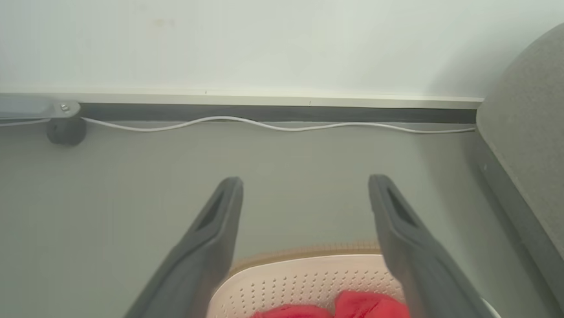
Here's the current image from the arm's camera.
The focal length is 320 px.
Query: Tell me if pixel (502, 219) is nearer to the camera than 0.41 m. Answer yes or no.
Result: No
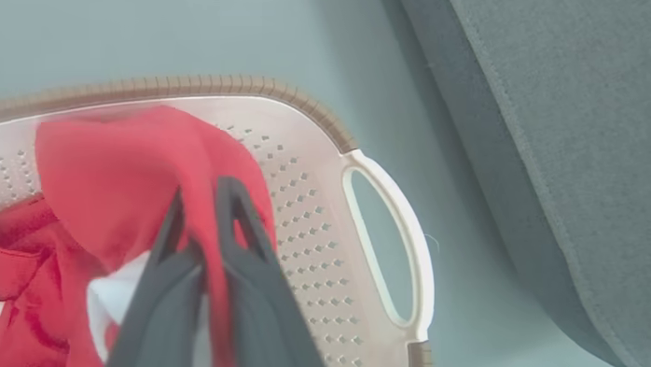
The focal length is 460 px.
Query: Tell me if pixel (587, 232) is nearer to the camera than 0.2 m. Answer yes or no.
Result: No
